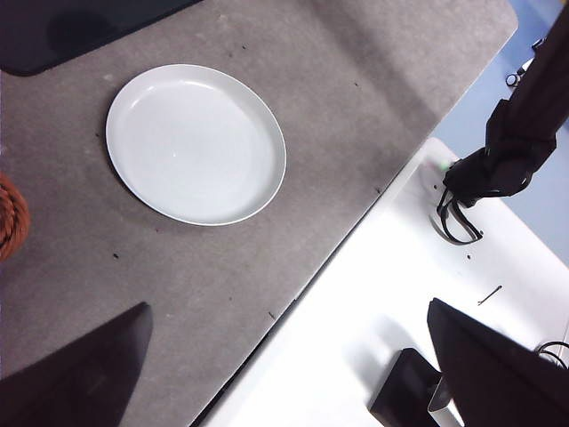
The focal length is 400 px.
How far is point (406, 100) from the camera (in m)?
0.608
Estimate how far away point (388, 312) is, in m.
0.468
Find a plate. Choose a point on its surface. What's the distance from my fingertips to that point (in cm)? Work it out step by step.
Where the fingertips would meet: at (294, 310), depth: about 12.3 cm
Plate: at (196, 142), depth: about 43.6 cm
Ahead = object depth - fingertip depth = 43.6 - 12.3 = 31.3 cm
Right of the fingertips: about -10.3 cm
Down from the fingertips: about -10.6 cm
Distance = sqrt(ahead^2 + right^2 + down^2) = sqrt(31.3^2 + (-10.3)^2 + (-10.6)^2) = 34.6 cm
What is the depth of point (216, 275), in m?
0.401
